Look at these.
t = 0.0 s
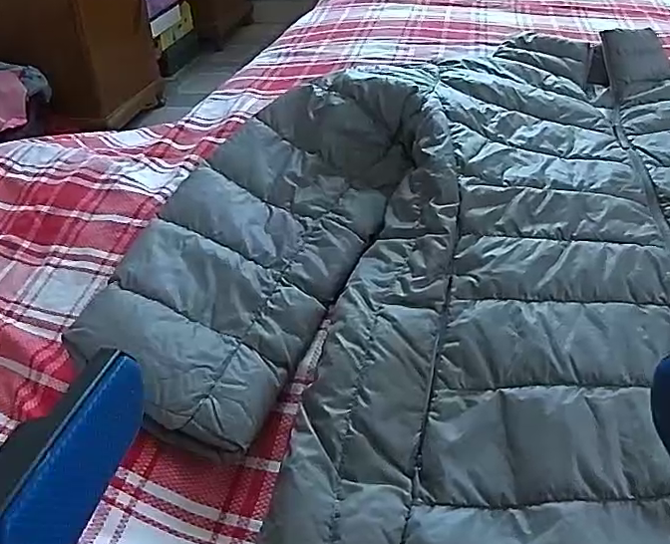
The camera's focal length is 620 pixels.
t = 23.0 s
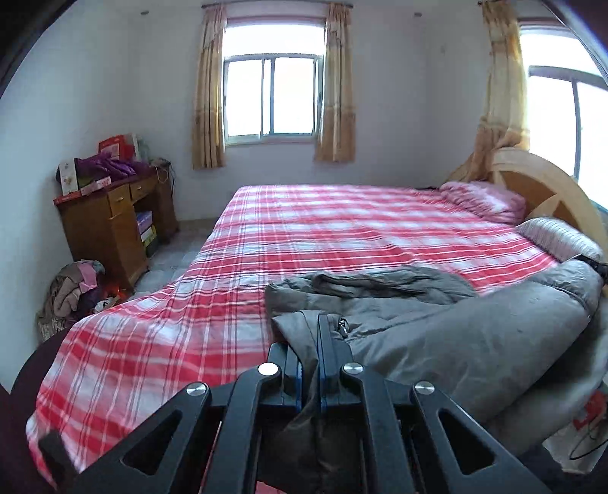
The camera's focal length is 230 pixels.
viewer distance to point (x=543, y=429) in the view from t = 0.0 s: 33.7 centimeters
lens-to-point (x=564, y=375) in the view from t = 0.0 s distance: 36.2 centimeters
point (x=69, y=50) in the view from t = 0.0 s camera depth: 165.9 centimeters
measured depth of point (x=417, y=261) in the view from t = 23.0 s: 68.8 centimeters
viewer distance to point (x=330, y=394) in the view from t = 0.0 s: 36.1 centimeters
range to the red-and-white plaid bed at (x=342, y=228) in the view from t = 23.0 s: 90.1 centimeters
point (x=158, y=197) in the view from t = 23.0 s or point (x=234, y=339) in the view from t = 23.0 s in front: Point (x=234, y=339) in the view from t = 23.0 s
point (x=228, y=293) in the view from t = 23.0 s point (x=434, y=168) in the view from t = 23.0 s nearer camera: Point (x=228, y=293) in the view from t = 23.0 s
